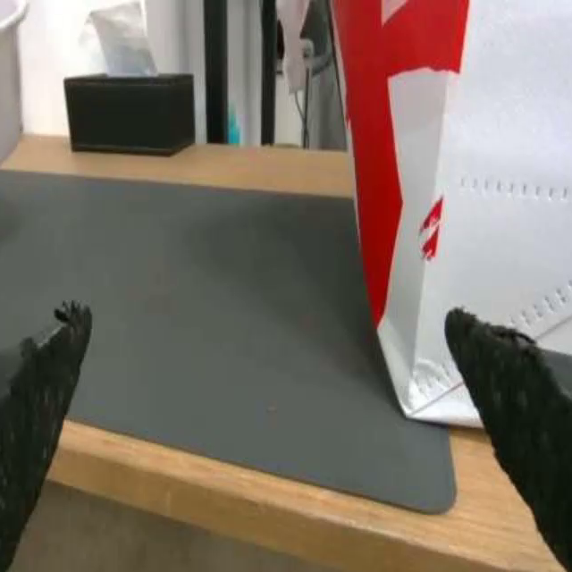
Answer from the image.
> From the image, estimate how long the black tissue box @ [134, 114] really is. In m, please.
Best guess, 0.227 meters.
